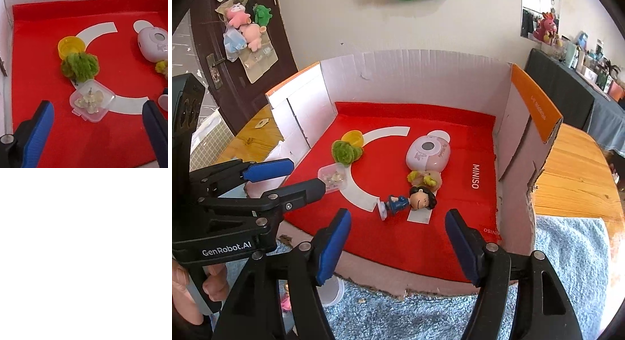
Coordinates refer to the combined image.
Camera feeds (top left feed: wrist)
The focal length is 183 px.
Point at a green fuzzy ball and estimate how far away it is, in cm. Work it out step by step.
Pixel: (80, 65)
Endpoints: (63, 73), (97, 59)
Span in the image = sqrt((97 - 63)**2 + (73 - 59)**2) = 37 px
Real span ~ 3.6 cm
Distance = focal length * real span / span in the image = 183 * 3.6 / 37 = 17.8 cm
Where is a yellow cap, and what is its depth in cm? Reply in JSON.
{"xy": [70, 45], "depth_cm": 19.8}
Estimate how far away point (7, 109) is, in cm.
15.2
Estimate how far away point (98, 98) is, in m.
0.159
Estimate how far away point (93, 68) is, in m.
0.175
